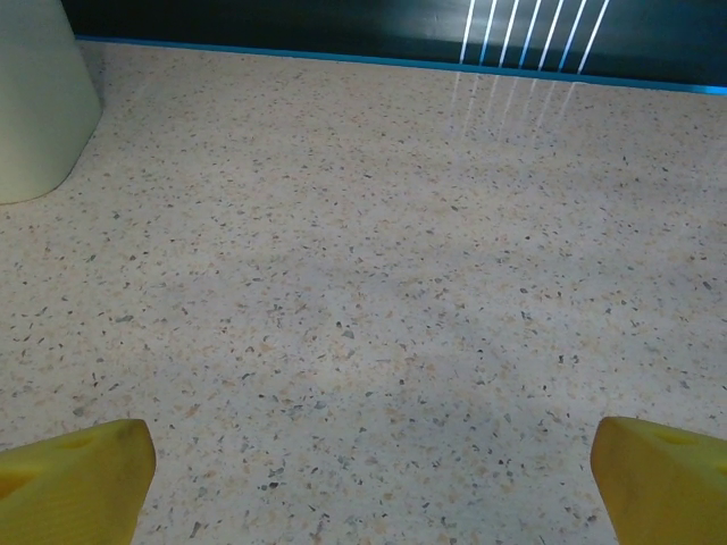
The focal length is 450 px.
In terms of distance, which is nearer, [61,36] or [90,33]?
[61,36]

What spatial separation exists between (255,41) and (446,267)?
321 millimetres

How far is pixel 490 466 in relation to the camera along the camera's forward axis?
0.164 meters

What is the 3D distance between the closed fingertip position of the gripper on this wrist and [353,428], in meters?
0.081

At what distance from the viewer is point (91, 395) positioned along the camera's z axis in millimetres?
175

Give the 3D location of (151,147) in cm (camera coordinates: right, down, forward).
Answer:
(-13.9, -8.5, 28.8)

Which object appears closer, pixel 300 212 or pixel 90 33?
pixel 300 212

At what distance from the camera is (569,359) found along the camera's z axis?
0.196 meters

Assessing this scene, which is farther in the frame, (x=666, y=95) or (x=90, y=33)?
(x=90, y=33)

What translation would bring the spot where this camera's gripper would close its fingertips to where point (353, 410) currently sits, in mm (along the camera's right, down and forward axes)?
(-6, 18, 83)

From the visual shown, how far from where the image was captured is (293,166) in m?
0.281

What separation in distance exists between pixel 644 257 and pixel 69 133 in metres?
0.340

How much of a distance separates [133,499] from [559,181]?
0.281m

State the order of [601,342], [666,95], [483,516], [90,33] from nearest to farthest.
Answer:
1. [483,516]
2. [601,342]
3. [666,95]
4. [90,33]

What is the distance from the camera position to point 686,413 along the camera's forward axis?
0.593 ft

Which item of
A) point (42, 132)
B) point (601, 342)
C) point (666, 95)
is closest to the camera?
point (601, 342)

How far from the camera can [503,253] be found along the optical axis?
0.779ft

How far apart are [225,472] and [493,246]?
0.169 metres

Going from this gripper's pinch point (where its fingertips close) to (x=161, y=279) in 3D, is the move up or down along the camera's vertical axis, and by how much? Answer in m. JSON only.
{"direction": "up", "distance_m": 0.033}

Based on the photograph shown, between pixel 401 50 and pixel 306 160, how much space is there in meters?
0.196

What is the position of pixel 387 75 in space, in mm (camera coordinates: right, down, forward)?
(19, -170, 372)

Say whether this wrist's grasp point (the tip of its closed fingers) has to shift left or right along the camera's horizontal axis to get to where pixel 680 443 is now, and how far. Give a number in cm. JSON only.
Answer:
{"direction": "right", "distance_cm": 5.3}

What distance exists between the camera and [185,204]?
252 mm

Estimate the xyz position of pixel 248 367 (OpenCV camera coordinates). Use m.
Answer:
(-0.049, 0.038, 0.186)

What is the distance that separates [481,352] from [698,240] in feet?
0.526

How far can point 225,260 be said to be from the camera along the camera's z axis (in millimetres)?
225

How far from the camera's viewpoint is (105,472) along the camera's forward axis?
79 millimetres
